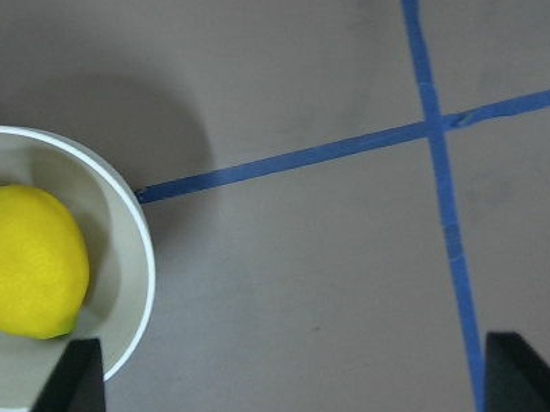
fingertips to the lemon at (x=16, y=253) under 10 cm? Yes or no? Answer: No.
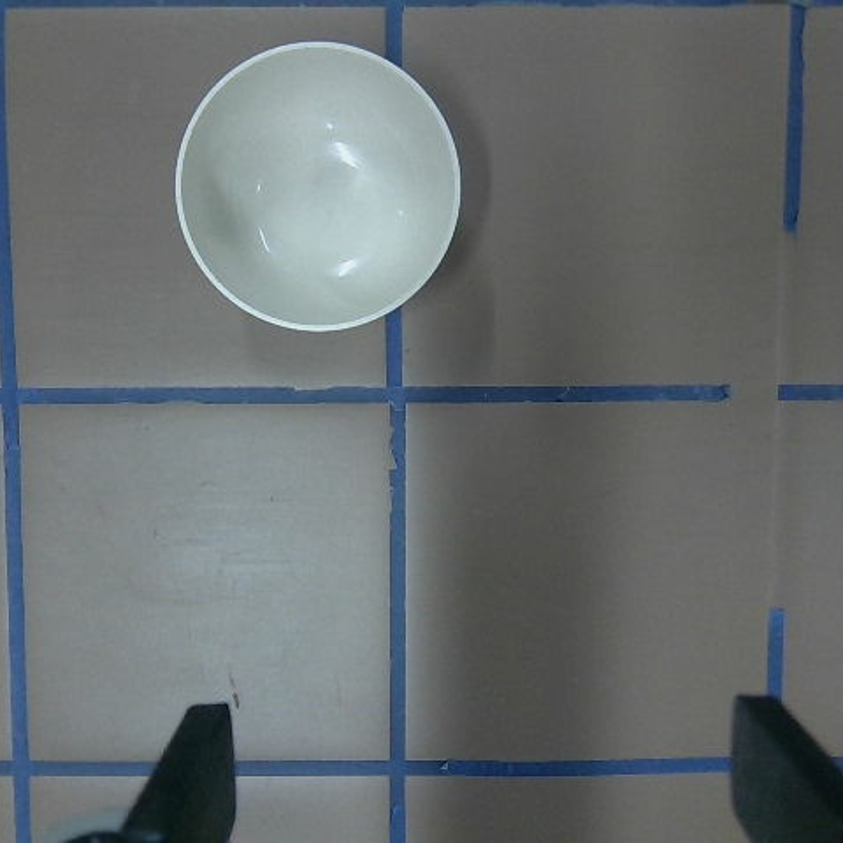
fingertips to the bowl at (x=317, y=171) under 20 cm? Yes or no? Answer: No.
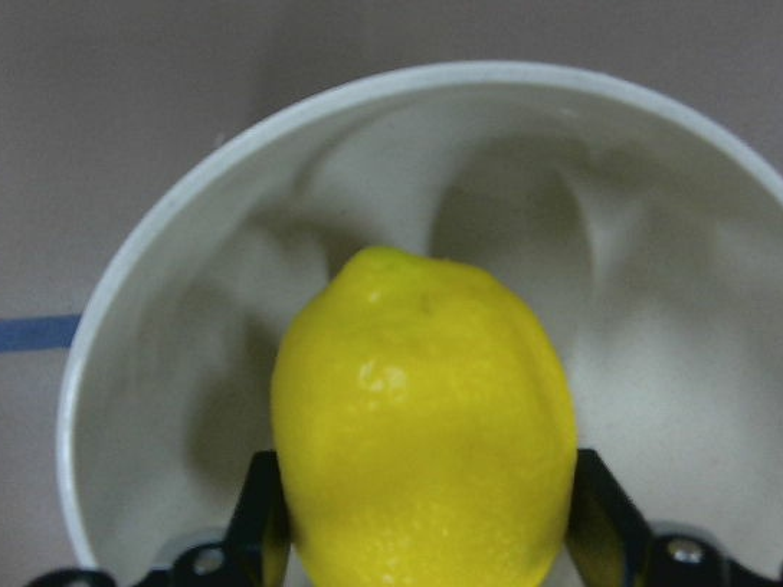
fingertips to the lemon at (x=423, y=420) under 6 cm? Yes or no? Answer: Yes.
